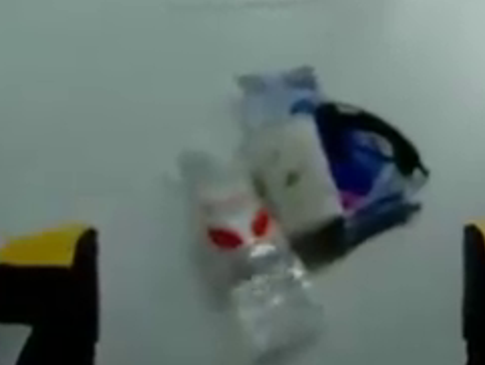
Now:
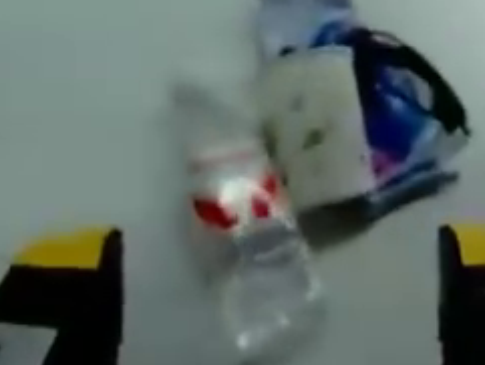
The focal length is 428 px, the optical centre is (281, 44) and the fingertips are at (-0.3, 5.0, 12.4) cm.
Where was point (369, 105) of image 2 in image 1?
[334, 157]
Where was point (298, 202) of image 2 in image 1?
[287, 229]
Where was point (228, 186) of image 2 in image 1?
[231, 218]
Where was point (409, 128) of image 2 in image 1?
[370, 171]
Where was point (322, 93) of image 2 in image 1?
[293, 146]
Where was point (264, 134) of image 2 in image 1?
[255, 182]
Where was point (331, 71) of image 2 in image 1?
[298, 131]
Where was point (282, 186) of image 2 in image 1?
[274, 219]
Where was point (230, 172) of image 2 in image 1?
[232, 209]
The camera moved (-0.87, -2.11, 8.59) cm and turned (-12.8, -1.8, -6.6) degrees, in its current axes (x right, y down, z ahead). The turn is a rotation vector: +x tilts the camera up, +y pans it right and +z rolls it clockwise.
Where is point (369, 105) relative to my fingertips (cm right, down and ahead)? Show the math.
Same point in image 1: (334, 157)
Lens distortion: too large to triangulate
Depth by eye ~ 30.6 cm
Right of the camera ~ 6.4 cm
Down from the camera ~ 4.5 cm
From the fingertips = (right, down, depth) - fingertips = (6.4, 4.5, 30.6) - (-0.3, 5.0, 12.4) = (6.7, -0.5, 18.2) cm
Between the fingers? no
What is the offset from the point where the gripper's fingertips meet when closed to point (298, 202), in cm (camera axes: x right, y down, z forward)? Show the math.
Same point in image 1: (287, 229)
Lens distortion: too large to triangulate
Depth by eye ~ 21.9 cm
Right of the camera ~ 0.9 cm
Down from the camera ~ 8.5 cm
From the fingertips = (right, down, depth) - fingertips = (0.9, 8.5, 21.9) - (-0.3, 5.0, 12.4) = (1.2, 3.5, 9.5) cm
Between the fingers? no
